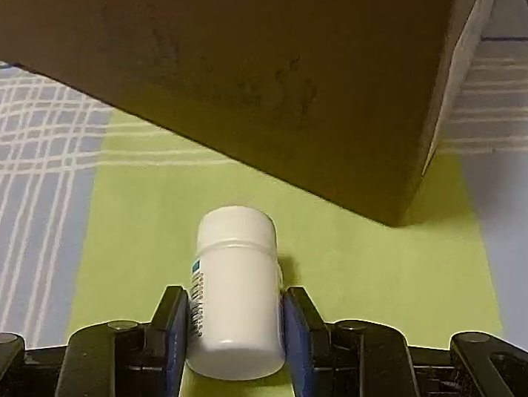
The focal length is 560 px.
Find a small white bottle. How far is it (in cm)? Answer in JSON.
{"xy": [235, 343], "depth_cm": 12.0}
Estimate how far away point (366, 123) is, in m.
0.166
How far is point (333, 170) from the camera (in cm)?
19.4
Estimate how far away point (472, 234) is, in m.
0.194
